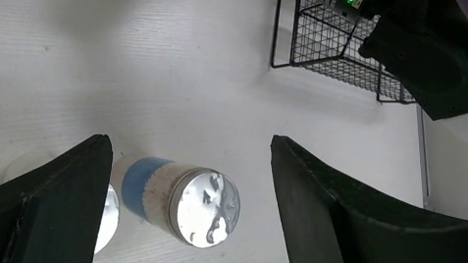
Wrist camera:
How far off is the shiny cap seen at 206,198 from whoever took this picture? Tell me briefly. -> Estimated at 28.4 centimeters.
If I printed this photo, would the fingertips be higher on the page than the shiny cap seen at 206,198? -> Yes.
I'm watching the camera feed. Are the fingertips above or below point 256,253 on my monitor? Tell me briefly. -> In the shot, the fingertips are above point 256,253.
